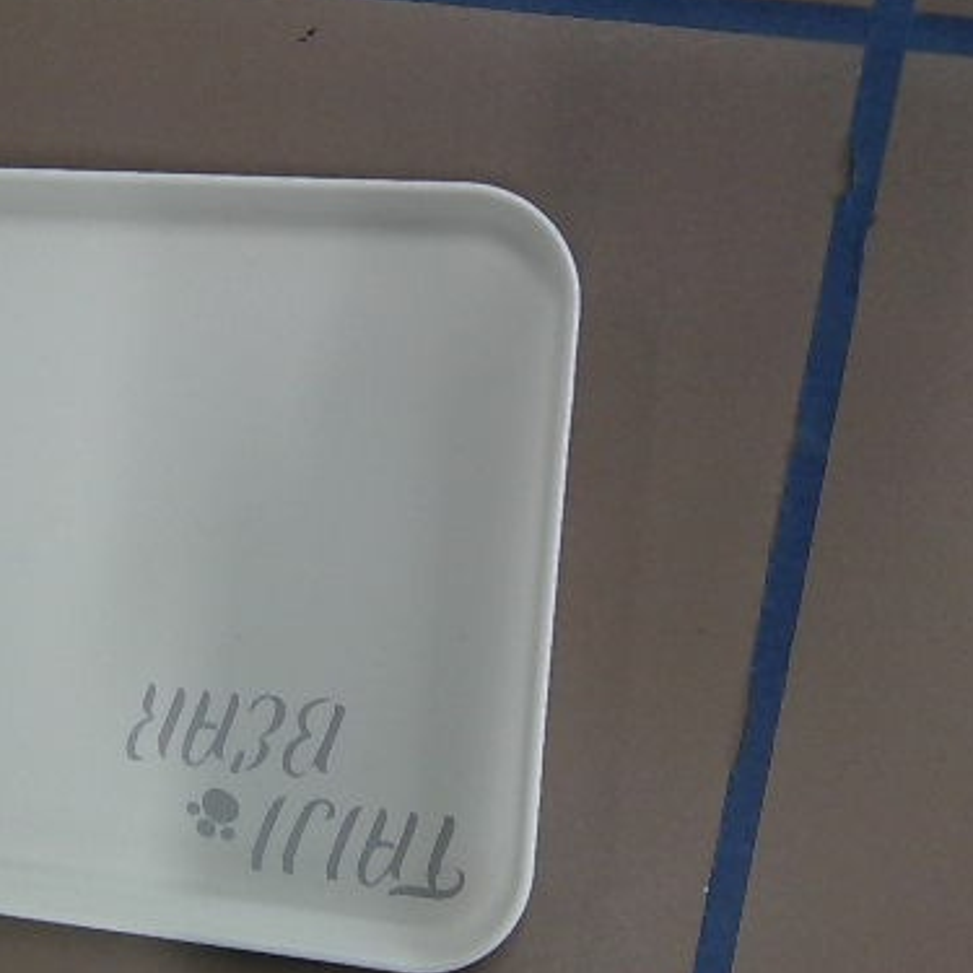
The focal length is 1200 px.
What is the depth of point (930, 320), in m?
0.323
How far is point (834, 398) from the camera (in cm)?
32.8
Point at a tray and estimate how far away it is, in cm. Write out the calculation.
Pixel: (68, 535)
Edges: (47, 920), (89, 174)
Span in pixels = sqrt((89 - 47)^2 + (920 - 174)^2) = 747 px
Actual span ≈ 22.5 cm
Distance = focal length * actual span / span in pixels = 1200 * 22.5 / 747 = 36.1 cm
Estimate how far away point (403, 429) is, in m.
0.346
